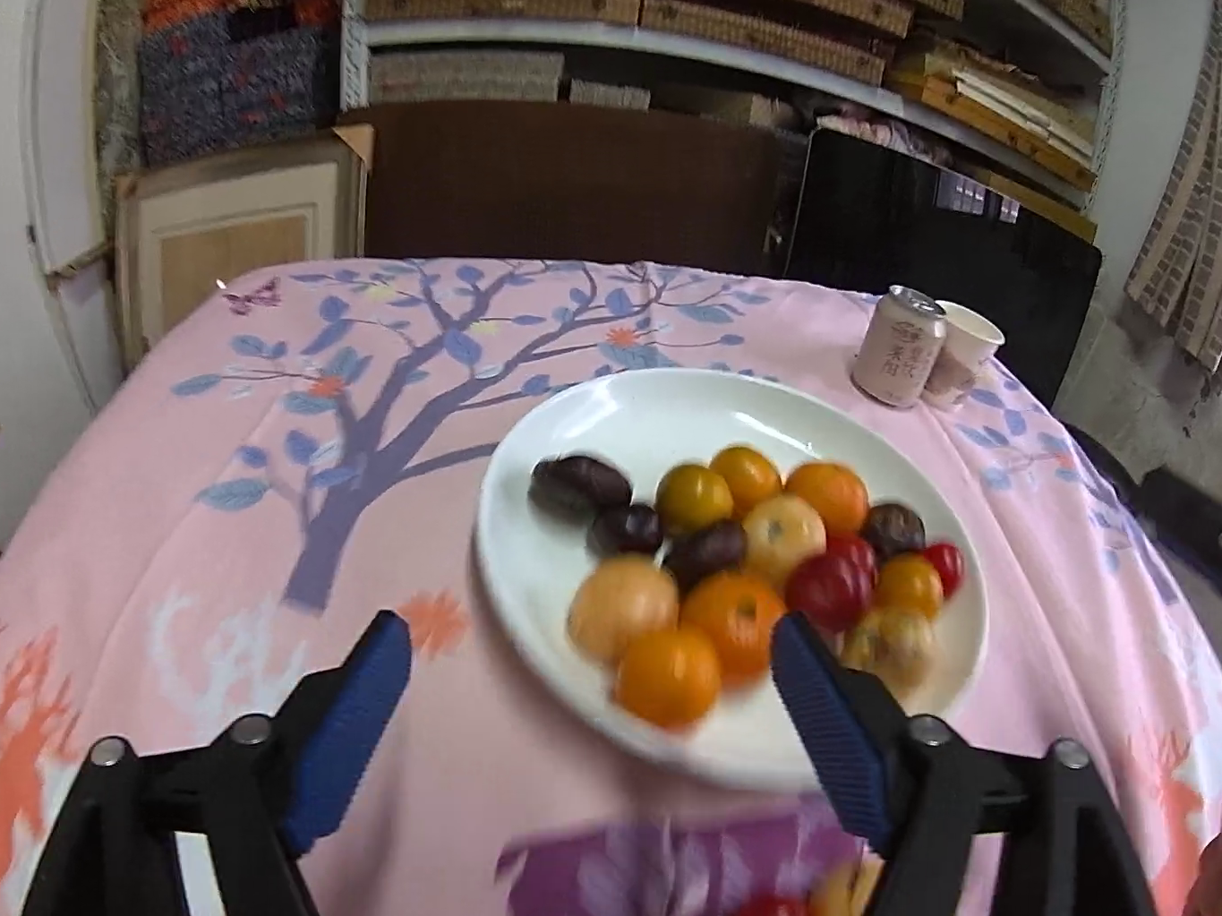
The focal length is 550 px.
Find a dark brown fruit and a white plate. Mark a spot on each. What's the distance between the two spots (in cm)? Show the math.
Dark brown fruit: at (575, 487), depth: about 24.6 cm
White plate: at (644, 423), depth: about 32.0 cm
Gap across the image: about 5.3 cm
Depth gap = 32.0 - 24.6 = 7.4 cm
Distance = sqrt(gap across the image^2 + depth gap^2) = sqrt(5.3^2 + 7.4^2) = 9.1 cm
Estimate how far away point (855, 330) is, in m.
0.516
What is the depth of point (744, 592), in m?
0.198
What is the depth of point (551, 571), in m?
0.245
